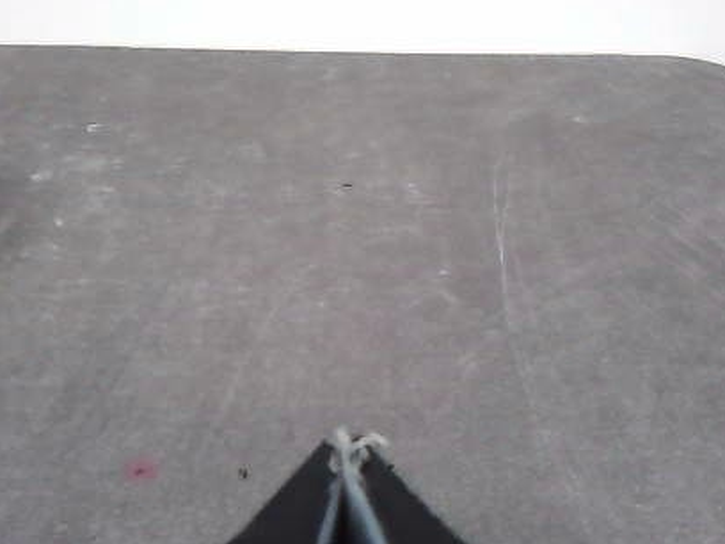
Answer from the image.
Query: The surface at column 111, row 543 — depth? Measure in centimetres.
Result: about 25.5 cm
Query: The surface at column 681, row 306 — depth? Measure in centimetres.
Result: about 39.7 cm
Query: The surface at column 239, row 192 — depth? Measure in centimetres.
Result: about 47.8 cm
